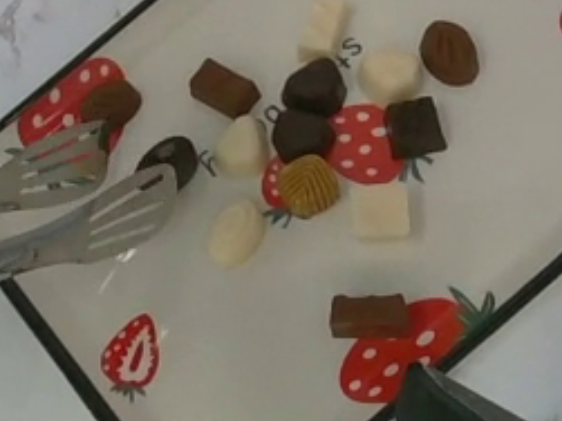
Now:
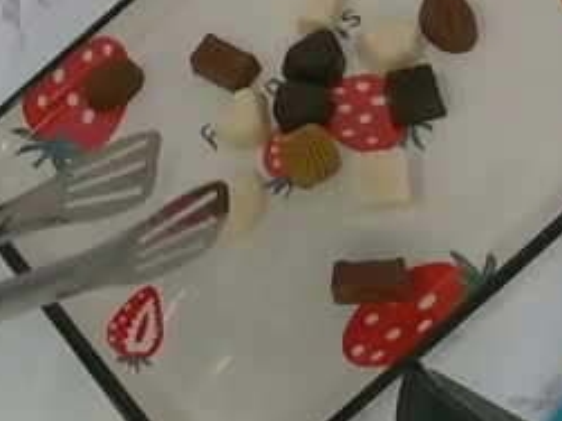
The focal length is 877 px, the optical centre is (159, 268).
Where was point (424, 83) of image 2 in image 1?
[425, 116]
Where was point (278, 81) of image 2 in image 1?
[278, 109]
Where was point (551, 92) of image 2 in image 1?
[552, 129]
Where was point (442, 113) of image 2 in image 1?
[442, 146]
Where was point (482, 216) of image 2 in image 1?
[482, 252]
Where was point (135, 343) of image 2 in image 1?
[129, 372]
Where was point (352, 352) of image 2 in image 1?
[349, 387]
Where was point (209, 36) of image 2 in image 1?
[208, 61]
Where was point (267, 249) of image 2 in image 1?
[265, 280]
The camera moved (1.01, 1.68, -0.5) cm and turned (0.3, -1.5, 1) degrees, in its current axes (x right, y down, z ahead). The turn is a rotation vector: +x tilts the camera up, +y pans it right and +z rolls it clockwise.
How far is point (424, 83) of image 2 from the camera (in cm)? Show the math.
In image 1: (425, 116)
Lens distortion: small
With the camera's turn undone = (425, 116) rotated by (-0.3, 1.5, -1) degrees = (447, 115)
Parallax in y = 115 - 83 = 32 px
Pixels from centre = 115 - 268 = -153 px
Depth = (focal length * move down - pixels from centre * move ahead) / parallax = (877 * 1.68 - (-153) * (-0.5)) / 32 = (1473.36 - 76.5) / 32 = 1396.86 / 32 = 43.7 cm
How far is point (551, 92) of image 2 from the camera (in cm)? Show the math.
In image 1: (552, 129)
Lens distortion: small
With the camera's turn undone = (552, 129) rotated by (-0.3, 1.5, -1) degrees = (577, 125)
Parallax in y = 125 - 92 = 33 px
Pixels from centre = 125 - 268 = -143 px
Depth = (focal length * move down - pixels from centre * move ahead) / parallax = (877 * 1.68 - (-143) * (-0.5)) / 33 = (1473.36 - 71.5) / 33 = 1401.86 / 33 = 42.5 cm
